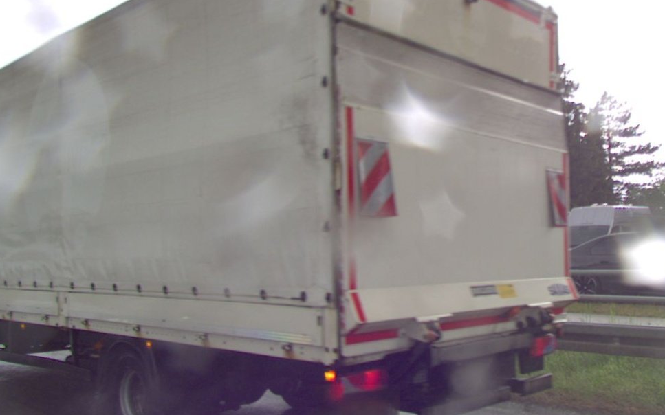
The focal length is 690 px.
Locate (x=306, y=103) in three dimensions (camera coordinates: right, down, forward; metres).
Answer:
(-0.14, -0.57, 3.96)

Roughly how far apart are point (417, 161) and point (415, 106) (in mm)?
260

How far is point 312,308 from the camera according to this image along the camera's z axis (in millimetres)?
3840

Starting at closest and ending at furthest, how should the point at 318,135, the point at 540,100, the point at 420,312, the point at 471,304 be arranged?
the point at 540,100, the point at 471,304, the point at 420,312, the point at 318,135

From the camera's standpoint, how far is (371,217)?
3565 mm

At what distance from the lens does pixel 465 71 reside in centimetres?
315

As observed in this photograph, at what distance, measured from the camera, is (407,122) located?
3411 millimetres

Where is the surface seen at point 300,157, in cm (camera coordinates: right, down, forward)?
(-17, -27, 396)

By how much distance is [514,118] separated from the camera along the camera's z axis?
2914 mm

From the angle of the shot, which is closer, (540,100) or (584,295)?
(584,295)

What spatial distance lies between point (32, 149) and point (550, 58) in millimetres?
5358

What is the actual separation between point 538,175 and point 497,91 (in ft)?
1.38

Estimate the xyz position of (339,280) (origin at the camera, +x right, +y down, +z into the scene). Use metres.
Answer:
(0.04, 0.38, 3.67)

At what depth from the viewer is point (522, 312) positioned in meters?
2.87

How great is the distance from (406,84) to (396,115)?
6.1 inches

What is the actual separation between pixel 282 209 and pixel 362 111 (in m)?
0.81

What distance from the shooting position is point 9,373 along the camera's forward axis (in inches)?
316

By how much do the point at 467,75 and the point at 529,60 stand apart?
0.33 metres

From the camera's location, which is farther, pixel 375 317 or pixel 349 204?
pixel 349 204

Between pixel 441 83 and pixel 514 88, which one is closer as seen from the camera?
pixel 514 88

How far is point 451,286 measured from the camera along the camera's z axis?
123 inches

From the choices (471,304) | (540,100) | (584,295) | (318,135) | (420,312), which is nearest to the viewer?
(584,295)

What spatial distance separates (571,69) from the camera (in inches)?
108
